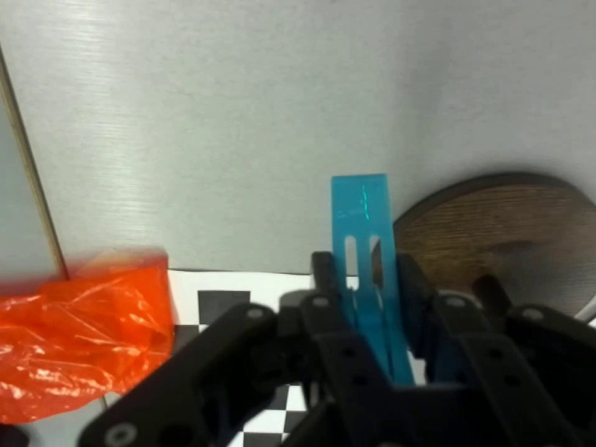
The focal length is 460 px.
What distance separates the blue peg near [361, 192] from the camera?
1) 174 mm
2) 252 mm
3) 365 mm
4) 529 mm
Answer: 1
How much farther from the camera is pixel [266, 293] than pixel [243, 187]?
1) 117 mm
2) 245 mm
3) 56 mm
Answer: 3
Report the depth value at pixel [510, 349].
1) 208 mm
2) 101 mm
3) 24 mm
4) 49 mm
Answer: 2
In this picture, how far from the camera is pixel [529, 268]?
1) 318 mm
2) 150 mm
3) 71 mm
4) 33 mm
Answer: 1
